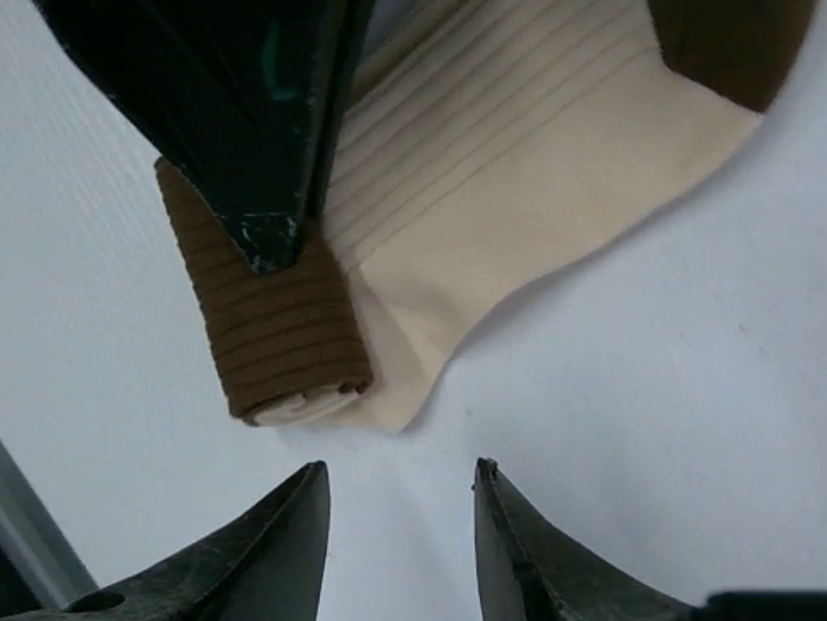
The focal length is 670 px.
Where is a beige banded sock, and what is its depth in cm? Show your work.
Location: (535, 128)
Edge pixels: (386, 76), (548, 273)
Apparent size = sqrt((548 - 386)**2 + (273 - 76)**2) = 255 px
Real size ~ 7.6 cm
Distance = focal length * real size / apparent size = 670 * 7.6 / 255 = 20.0 cm
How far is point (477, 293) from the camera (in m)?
0.210
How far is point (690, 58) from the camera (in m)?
0.182
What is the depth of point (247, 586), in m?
0.087
